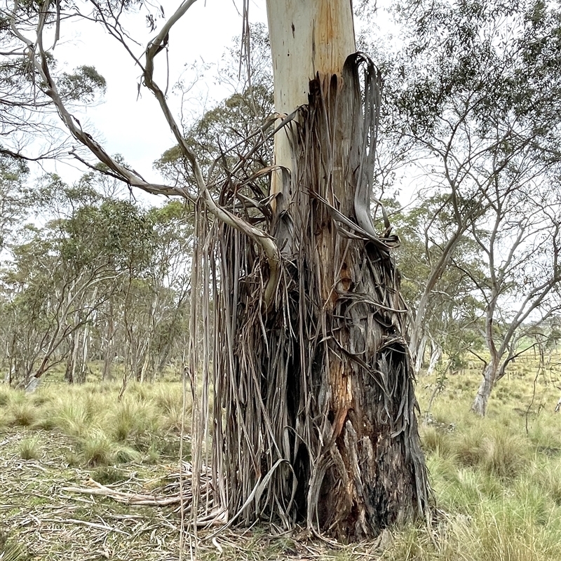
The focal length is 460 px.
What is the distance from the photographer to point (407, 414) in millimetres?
2506

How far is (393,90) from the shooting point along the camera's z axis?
748 cm

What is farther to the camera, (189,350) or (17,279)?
(17,279)

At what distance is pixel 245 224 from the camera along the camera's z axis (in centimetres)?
215

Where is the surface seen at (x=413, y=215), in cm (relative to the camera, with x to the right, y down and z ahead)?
(361, -176, 1259)

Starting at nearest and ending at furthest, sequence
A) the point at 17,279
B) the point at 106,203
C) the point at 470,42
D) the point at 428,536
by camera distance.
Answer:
the point at 428,536 < the point at 470,42 < the point at 106,203 < the point at 17,279

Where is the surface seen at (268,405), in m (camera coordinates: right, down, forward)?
(-0.06, 0.69, 2.54)

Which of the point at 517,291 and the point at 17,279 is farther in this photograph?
the point at 17,279

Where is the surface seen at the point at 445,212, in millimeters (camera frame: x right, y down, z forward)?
(4098, -1679, 11484)

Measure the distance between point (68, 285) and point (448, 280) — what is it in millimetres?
11199

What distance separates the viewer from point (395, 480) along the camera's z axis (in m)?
2.38

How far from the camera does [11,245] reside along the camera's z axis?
1656 centimetres

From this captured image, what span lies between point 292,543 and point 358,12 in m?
7.08

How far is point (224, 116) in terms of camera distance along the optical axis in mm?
9227

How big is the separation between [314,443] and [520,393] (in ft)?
55.4

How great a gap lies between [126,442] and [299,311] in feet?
9.48

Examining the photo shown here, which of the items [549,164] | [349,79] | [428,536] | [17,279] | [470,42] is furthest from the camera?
[17,279]

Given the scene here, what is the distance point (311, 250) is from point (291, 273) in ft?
0.56

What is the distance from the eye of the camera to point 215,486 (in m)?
2.62

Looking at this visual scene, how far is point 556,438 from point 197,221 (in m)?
6.89

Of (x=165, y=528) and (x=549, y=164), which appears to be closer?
(x=165, y=528)

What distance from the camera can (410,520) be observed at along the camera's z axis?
2.36 meters

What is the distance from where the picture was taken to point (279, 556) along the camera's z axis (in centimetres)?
218
